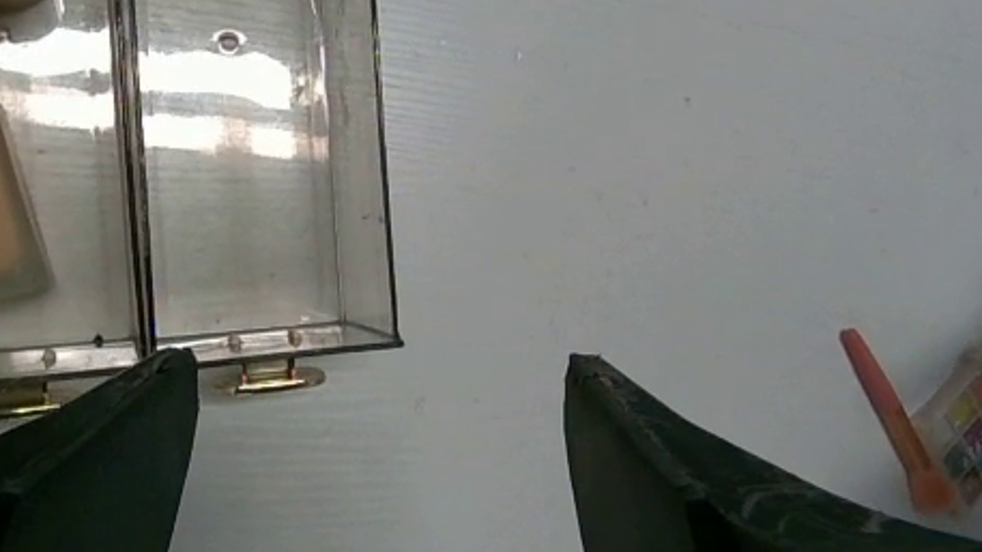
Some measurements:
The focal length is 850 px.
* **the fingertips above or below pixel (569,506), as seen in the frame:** above
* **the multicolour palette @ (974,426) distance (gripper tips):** 449 mm
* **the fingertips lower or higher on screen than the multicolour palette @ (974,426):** higher
